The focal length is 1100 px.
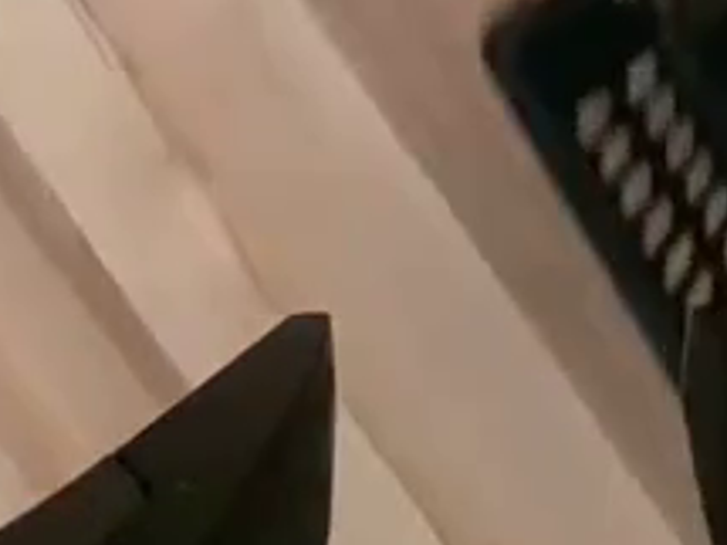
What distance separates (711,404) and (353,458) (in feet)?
0.61

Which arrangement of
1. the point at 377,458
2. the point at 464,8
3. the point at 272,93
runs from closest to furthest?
the point at 464,8 < the point at 272,93 < the point at 377,458

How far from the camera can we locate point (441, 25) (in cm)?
22.5

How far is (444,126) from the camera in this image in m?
0.23

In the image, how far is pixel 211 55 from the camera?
9.82 inches

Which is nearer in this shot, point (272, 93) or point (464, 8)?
point (464, 8)

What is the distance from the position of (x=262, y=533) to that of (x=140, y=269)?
21.2cm

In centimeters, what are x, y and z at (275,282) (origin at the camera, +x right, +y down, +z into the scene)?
(-2.1, 0.2, 26.6)

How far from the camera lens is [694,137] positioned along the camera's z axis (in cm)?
21.1

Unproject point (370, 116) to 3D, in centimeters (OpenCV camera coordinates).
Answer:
(0.2, -3.5, 23.9)

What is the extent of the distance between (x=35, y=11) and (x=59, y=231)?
0.06 meters

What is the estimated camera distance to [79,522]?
66 millimetres

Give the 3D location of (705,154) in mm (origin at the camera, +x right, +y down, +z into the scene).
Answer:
(67, -23, 211)

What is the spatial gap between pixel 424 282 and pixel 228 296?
5.2 centimetres

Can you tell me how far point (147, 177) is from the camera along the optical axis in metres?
0.27

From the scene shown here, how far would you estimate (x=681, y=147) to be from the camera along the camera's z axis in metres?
0.21

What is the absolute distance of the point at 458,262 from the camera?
9.61 inches

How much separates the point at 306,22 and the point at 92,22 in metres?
0.06

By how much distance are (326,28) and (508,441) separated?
0.10m

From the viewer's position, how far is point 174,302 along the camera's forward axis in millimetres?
280

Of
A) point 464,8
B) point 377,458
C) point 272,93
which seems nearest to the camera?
point 464,8

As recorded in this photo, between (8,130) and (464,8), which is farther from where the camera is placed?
(8,130)
